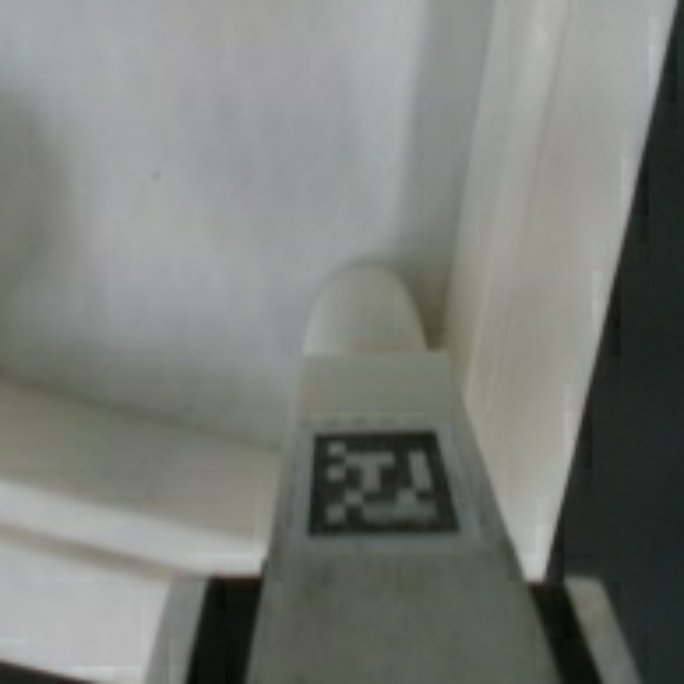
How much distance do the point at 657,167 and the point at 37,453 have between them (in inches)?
6.14

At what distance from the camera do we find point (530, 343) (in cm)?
11.9

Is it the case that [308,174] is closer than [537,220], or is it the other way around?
[537,220]

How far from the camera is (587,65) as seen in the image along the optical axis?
106mm

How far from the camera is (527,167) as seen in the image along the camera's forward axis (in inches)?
4.34

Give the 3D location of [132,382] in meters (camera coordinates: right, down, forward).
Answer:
(-0.054, 0.006, 0.145)

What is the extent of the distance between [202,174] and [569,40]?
0.082 m

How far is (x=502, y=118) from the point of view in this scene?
0.369 feet

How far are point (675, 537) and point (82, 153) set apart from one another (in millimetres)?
173

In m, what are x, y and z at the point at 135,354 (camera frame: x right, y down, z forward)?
(-0.053, 0.002, 0.144)

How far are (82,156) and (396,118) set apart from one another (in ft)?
0.244

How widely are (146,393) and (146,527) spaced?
0.025m

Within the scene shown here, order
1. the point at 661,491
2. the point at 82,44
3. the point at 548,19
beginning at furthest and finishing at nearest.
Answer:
the point at 661,491 → the point at 82,44 → the point at 548,19

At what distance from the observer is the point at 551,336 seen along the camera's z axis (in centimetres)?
11.9

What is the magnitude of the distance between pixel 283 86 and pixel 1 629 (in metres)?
0.099

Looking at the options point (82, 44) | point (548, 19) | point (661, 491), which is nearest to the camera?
point (548, 19)

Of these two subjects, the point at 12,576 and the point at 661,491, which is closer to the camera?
the point at 12,576

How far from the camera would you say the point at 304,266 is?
0.459 feet

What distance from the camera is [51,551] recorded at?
129 mm

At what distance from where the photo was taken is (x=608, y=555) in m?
0.166

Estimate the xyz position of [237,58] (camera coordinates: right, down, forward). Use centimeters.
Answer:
(-2.4, -3.7, 12.8)

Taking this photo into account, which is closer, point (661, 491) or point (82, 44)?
point (82, 44)

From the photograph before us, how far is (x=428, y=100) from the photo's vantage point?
13.1 cm
